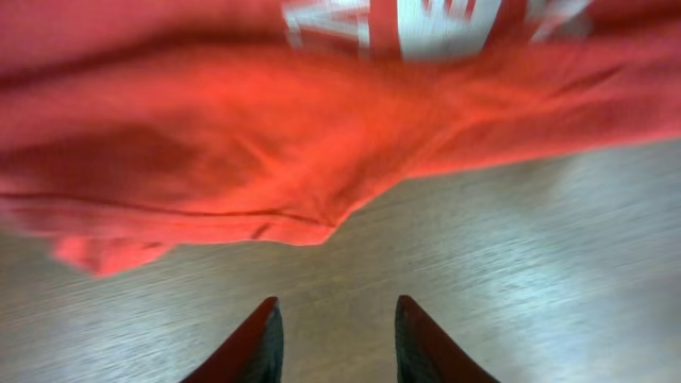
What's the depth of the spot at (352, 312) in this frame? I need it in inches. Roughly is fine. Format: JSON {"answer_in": 9}
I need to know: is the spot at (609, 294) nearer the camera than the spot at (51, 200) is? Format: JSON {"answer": false}
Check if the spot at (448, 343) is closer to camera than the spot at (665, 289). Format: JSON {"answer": true}
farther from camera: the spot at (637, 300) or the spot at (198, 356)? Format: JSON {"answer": "spot at (637, 300)"}
